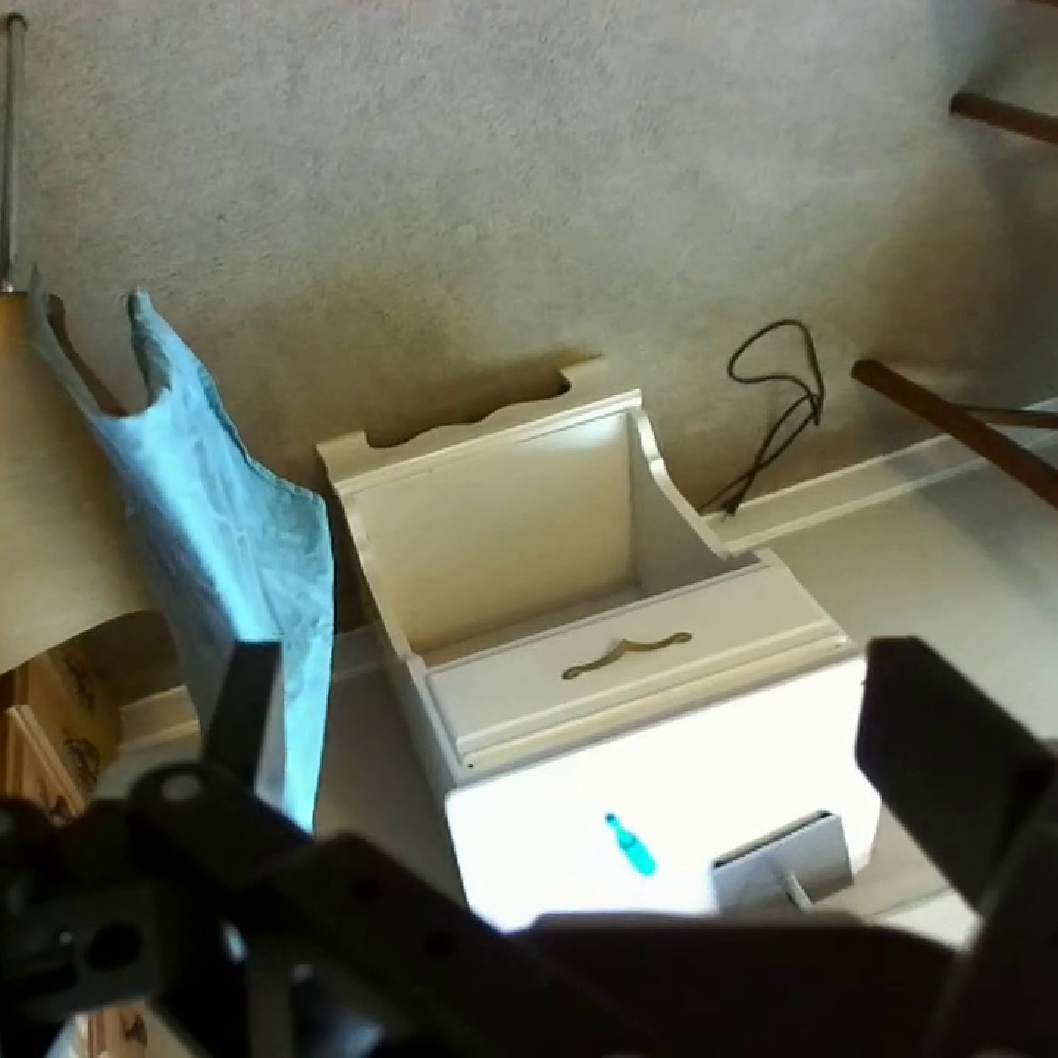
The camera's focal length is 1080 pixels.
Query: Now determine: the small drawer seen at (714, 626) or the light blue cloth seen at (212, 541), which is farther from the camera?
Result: the small drawer
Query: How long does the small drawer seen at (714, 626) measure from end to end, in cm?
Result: roughly 40.9 cm
